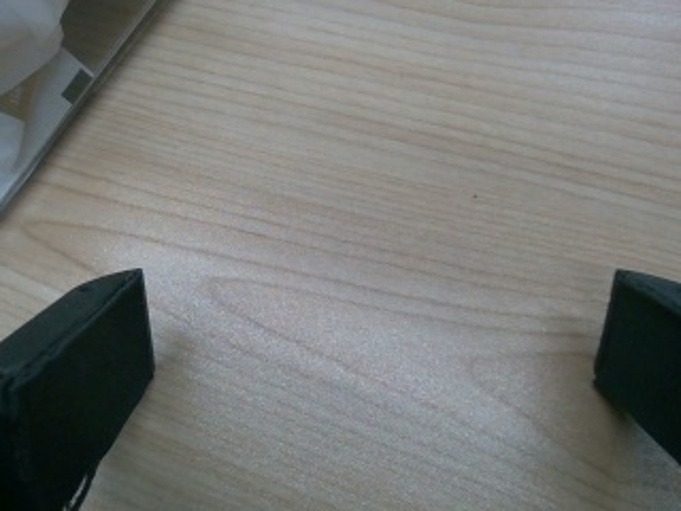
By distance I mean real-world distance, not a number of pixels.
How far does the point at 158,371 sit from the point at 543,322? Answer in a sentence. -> The distance of the point at 543,322 from the point at 158,371 is about 3.2 inches.
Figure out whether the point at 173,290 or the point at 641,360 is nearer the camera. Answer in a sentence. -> Comparing the point at 641,360 with the point at 173,290, the nearer to the camera is the point at 641,360.
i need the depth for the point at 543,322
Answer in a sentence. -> The z-distance from the camera to the point at 543,322 is 3.9 inches.
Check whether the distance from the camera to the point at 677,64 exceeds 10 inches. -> No.
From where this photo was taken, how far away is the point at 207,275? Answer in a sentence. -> Measured from the camera, the point at 207,275 is 4.1 inches away.
